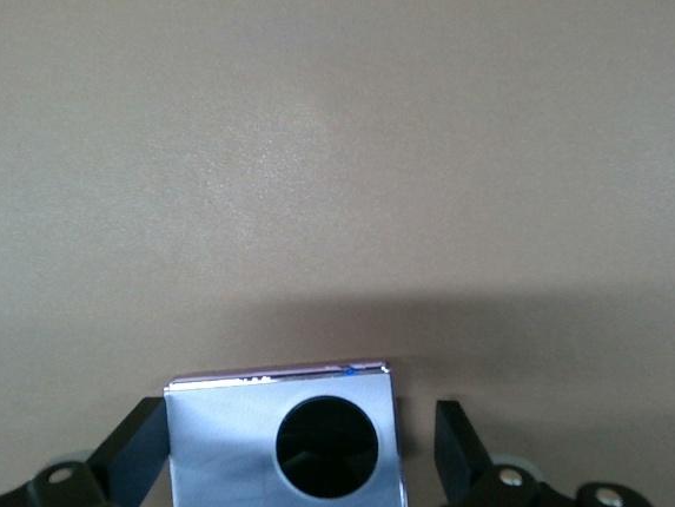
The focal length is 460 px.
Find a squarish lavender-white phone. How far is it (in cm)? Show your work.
Pixel: (288, 445)
Opposite edges: (169, 460), (396, 442)
Size in pixels = sqrt((396 - 169)^2 + (460 - 442)^2) = 228 px
Actual size: about 7.3 cm
Depth = focal length * actual size / size in pixels = 460 * 7.3 / 228 = 14.7 cm
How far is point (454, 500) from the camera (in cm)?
12.6
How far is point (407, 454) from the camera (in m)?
0.160
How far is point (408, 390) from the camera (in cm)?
16.1
